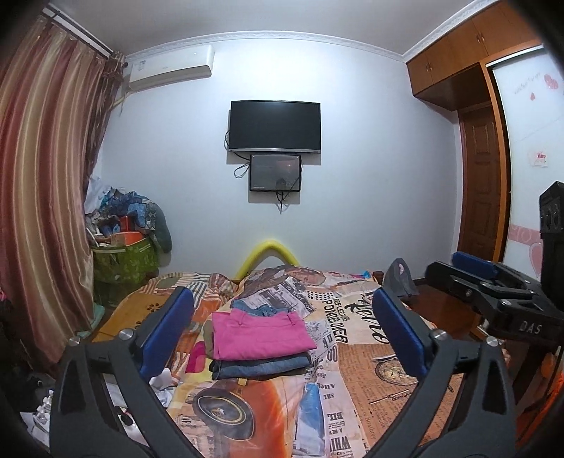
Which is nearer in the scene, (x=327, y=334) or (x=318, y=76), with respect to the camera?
(x=327, y=334)

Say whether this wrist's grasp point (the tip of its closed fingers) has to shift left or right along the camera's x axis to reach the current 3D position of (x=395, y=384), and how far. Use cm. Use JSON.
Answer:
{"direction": "right", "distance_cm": 25.1}

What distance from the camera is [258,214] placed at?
172.9cm

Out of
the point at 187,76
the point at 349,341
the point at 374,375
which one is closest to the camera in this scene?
the point at 374,375

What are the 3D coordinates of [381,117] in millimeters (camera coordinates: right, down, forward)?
(903, -1009, 1666)

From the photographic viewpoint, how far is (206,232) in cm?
171.3

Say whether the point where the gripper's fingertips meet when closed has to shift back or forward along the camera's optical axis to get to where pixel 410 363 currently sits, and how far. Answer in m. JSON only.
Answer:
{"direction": "back", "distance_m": 0.057}

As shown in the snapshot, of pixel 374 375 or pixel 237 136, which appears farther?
pixel 237 136

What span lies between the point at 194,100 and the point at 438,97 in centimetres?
235.2

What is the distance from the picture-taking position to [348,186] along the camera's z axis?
175.2 centimetres

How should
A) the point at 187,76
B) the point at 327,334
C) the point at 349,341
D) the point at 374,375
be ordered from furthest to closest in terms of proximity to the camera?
the point at 187,76 → the point at 327,334 → the point at 349,341 → the point at 374,375

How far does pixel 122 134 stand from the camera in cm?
148.7

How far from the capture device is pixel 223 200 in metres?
1.686

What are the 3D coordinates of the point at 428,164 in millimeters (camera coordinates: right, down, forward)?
(1475, -639, 1781)

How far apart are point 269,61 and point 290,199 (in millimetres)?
1271

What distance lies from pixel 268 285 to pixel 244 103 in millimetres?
1377

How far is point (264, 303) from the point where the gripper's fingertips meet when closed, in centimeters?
74.1

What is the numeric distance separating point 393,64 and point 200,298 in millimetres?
2655

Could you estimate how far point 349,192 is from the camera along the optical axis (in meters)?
1.761

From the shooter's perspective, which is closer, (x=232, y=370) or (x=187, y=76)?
(x=232, y=370)

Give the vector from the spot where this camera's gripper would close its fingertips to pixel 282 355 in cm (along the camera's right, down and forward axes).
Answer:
(-0.2, 27.8, 33.1)

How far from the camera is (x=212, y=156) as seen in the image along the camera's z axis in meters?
1.616

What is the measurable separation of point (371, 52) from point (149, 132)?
2.287 m

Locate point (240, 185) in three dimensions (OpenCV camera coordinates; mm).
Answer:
(-341, -330, 1678)

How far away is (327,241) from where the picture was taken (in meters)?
1.819

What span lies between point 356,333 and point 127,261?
4.912ft

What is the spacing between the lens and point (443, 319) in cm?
132.3
